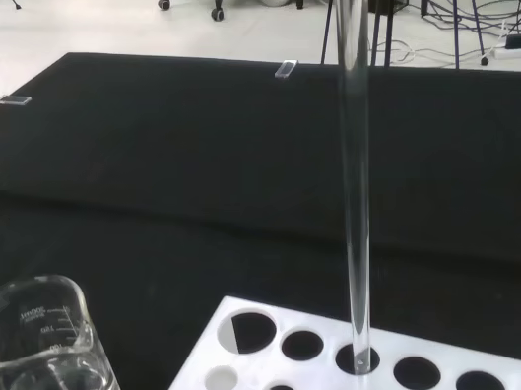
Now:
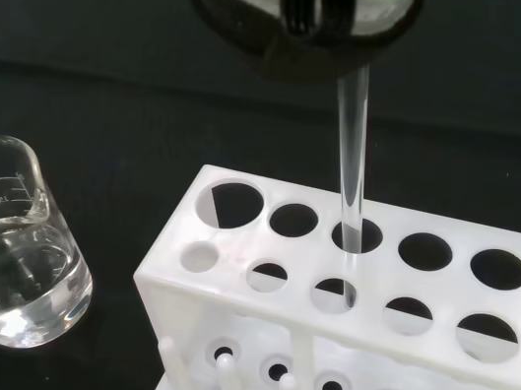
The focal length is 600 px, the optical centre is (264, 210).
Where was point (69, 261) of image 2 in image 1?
[104, 383]
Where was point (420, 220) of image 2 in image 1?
[411, 345]
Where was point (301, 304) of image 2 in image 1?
out of view
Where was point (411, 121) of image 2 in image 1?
[408, 248]
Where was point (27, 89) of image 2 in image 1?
[67, 224]
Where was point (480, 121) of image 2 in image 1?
[471, 248]
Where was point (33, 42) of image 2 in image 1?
[73, 182]
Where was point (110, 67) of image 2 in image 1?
[141, 203]
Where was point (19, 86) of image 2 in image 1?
[60, 221]
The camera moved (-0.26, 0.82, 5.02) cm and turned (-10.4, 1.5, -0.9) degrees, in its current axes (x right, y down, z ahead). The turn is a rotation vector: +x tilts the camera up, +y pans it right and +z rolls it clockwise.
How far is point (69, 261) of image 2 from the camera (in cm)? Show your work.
Match in image 1: (104, 383)
Lens distortion: small
With the camera's turn undone = (104, 383) rotated by (10.4, -1.5, 0.9) degrees = (91, 268)
Disparity in x = 91 - 69 = 22 px
Pixels from centre = 91 - 264 = -173 px
Depth = (focal length · move right - pixels from centre · move ahead) / disparity = (600 · (-0.26) - (-173) · 5.02) / 22 = (-156 - (-868.46)) / 22 = 712.46 / 22 = 32.4 cm
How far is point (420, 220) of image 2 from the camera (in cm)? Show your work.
Match in image 1: (411, 345)
Lens distortion: small
With the camera's turn undone = (411, 345) rotated by (10.4, -1.5, 0.9) degrees = (390, 236)
Disparity in x = 390 - 420 = -30 px
Pixels from centre = 390 - 264 = 126 px
Depth = (focal length · move right - pixels from centre · move ahead) / disparity = (600 · (-0.26) - 126 · 5.02) / (-30) = (-156 - 632.52) / (-30) = -788.52 / (-30) = 26.3 cm
